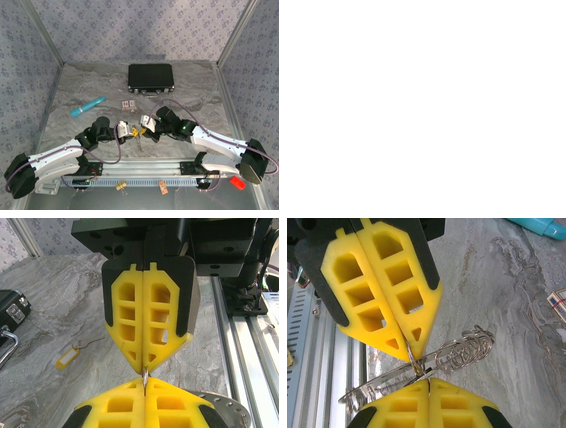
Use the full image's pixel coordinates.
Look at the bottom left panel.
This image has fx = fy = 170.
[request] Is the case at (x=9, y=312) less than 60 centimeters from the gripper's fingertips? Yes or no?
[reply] yes
